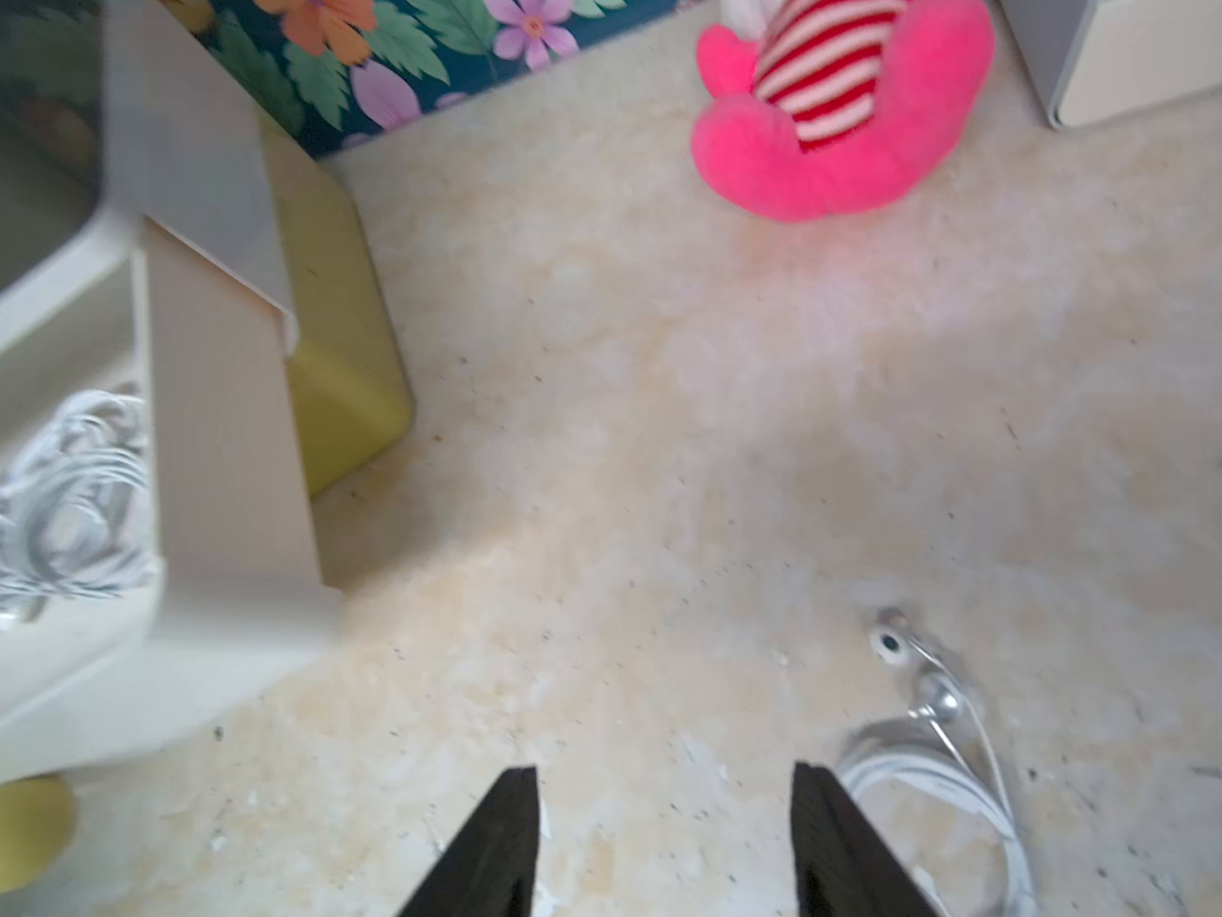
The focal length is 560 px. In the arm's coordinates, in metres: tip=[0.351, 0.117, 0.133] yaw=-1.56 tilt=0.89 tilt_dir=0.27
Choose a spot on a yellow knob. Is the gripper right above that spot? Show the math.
Yellow knob: at (8, 830)
Going straight down, the gripper lands at: (754, 757)
Gap right in the picture ≈ -0.196 m
Gap up in the picture ≈ -0.017 m
Picture right, in the arm's axes = (cos(yaw), sin(yaw)) = (cos(-1.56), sin(-1.56)) = (0.011, -1.000)
Picture up, in the arm's axes = (-sin(yaw), cos(yaw)) = (1.000, 0.011)
Move = gap right × picture right + gap up × picture up = -0.196 × (0.011, -1.000) + (-0.017) × (1.000, 0.011) = (-0.019, 0.196) m
Goal = tip + move = (0.351, 0.117) + (-0.019, 0.196) = (0.332, 0.313) m
Distance to move = √((-0.019)² + 0.196²) = 0.197 m
Lined up (within 0.02 m)? 0.197 ≥ 0.02, so no
